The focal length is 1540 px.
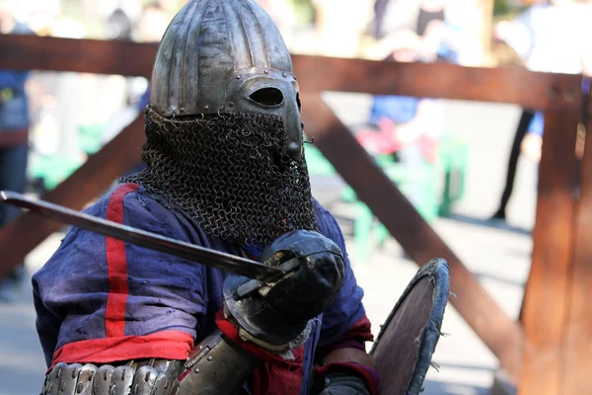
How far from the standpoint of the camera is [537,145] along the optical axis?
553 inches

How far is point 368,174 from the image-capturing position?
22.2 ft

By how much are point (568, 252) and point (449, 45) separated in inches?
338

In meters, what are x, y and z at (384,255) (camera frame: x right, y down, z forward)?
(0.77, 0.50, 13.46)

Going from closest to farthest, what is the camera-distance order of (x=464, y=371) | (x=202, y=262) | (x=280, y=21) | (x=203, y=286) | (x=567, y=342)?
(x=202, y=262) → (x=203, y=286) → (x=567, y=342) → (x=464, y=371) → (x=280, y=21)

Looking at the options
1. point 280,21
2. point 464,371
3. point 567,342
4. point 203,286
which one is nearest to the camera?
point 203,286

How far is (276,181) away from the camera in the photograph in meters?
3.59

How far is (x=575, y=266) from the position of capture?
669 centimetres

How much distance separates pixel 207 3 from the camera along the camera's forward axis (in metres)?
3.65

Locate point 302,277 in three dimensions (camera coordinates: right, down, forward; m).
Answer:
(0.01, 0.15, 2.95)

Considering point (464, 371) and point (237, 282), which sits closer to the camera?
point (237, 282)

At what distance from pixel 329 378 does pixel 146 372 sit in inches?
35.5

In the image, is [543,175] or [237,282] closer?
[237,282]

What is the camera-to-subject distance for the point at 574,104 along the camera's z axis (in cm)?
660

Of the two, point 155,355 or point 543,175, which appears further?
point 543,175

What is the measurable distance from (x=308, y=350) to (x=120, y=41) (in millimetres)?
3395

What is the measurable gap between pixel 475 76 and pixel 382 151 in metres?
7.09

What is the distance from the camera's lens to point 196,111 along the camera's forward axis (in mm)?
3555

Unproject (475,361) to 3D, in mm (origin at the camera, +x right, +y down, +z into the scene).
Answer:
(1061, 974, 9118)

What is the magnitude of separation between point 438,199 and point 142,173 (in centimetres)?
1325

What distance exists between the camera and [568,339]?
21.9 feet

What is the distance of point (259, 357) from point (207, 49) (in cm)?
79

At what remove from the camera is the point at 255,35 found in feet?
11.8
